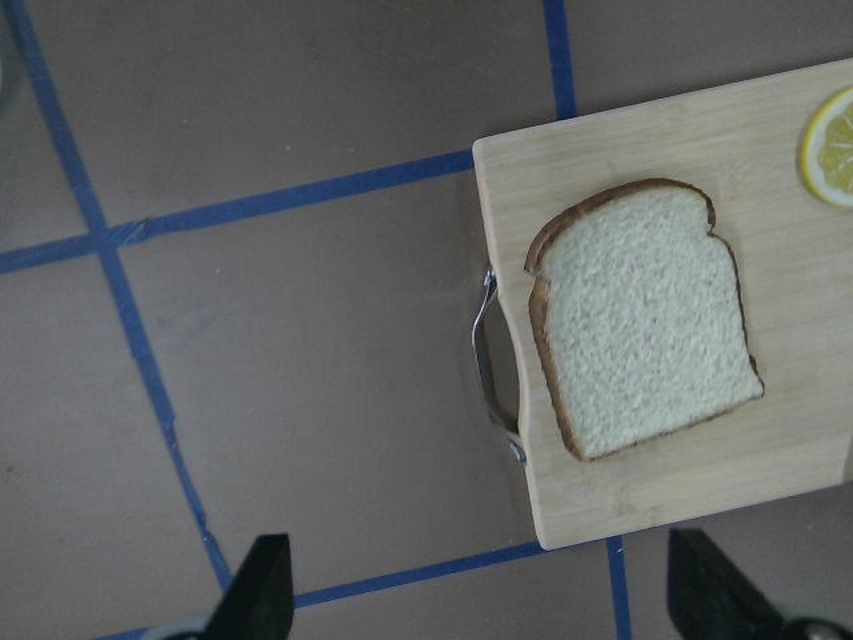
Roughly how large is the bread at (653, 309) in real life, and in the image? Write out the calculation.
Real size ≈ 10.5 cm
Edges: (535, 341), (739, 287)
Apparent size = √((739 − 535)² + (341 − 287)²) = 211 px
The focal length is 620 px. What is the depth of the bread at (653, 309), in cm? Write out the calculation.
Depth = focal length × real size ÷ apparent size = 620 × 10.5 ÷ 211 = 30.9 cm
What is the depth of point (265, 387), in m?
0.336
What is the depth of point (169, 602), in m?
0.375
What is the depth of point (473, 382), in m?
0.345
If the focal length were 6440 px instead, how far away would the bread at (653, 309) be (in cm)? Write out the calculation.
Depth = focal length × real size ÷ apparent size = 6440 × 10.5 ÷ 211 = 320.5 cm
